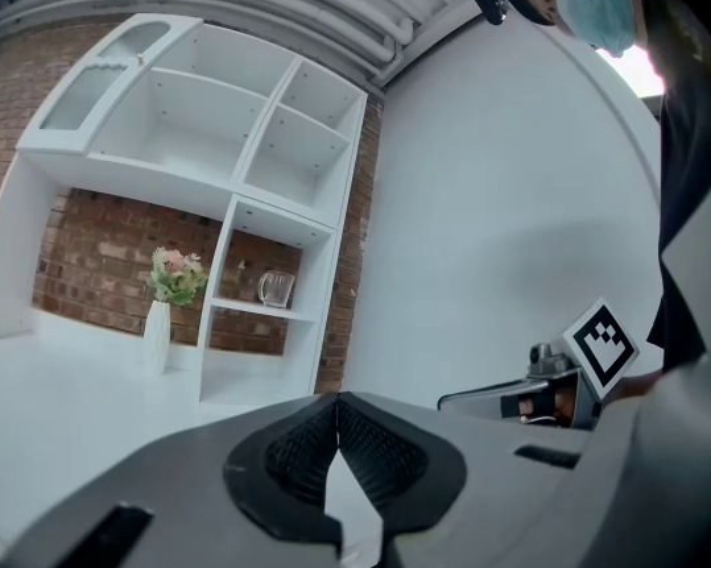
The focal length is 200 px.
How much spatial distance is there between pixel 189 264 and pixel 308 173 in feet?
1.894

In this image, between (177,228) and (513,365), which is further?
(177,228)

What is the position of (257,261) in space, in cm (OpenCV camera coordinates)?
(-36.9, -8.9, 70.2)

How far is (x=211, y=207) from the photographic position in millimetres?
471

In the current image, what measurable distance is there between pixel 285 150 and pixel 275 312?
2.003ft

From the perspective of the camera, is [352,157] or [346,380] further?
[346,380]

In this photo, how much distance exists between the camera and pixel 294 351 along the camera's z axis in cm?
58.1

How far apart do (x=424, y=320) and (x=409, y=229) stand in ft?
1.236

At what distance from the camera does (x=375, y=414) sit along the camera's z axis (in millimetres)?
81

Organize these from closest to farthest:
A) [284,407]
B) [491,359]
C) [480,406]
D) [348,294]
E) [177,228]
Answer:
[284,407] < [480,406] < [491,359] < [177,228] < [348,294]

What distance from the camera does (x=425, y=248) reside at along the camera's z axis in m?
0.732

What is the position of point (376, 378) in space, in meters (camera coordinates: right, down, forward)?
(0.091, 0.382, 0.755)

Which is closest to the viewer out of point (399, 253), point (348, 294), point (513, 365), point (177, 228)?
point (513, 365)

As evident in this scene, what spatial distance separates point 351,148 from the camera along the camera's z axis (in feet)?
1.962

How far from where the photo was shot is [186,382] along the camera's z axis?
0.404 meters

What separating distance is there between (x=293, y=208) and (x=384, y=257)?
1.660ft

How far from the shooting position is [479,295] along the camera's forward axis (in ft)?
1.772

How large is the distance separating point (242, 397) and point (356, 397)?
0.480 meters

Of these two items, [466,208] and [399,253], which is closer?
[466,208]

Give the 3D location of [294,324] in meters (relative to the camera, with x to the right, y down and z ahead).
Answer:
(-0.196, 0.133, 0.617)

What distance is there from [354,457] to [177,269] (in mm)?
589

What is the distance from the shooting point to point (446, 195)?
2.300 feet

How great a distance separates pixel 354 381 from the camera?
0.844m
